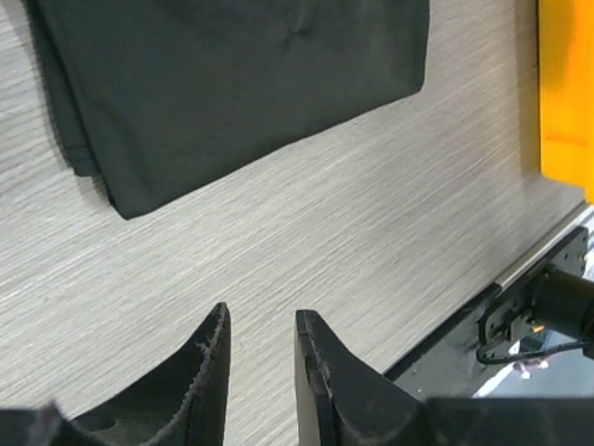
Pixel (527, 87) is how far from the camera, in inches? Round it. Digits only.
19
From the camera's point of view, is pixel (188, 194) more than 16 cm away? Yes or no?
Yes
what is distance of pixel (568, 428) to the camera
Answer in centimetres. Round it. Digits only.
3
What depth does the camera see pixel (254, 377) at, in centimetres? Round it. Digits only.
36
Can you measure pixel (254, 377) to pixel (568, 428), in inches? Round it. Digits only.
14
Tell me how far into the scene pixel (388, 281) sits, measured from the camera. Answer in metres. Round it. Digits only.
0.43
